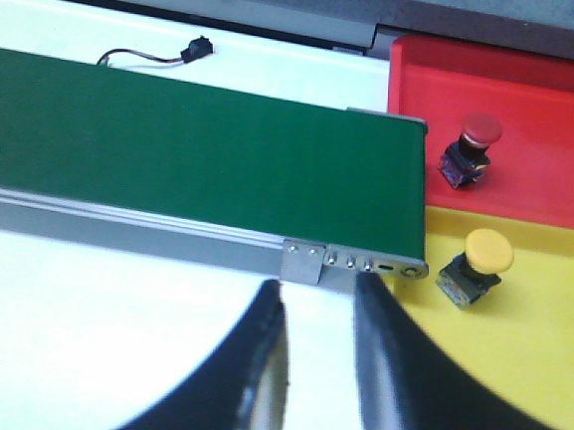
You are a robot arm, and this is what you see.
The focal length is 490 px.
- If the gripper ignored the item closer to the image's bottom edge, which of the yellow-capped button at (474, 263) or the red-capped button at (470, 147) would it pick?
= the red-capped button
- Want the red-capped button at (470, 147) closer to the image centre? Push it from which side, left or right?
= right
- From the camera's view, which way should the gripper move to get away from the red-capped button at (470, 147): right or left?
= left
- The yellow tray at (557, 350) would fall on which page of a book spread, right or left, if the image is printed mirrored?
= left
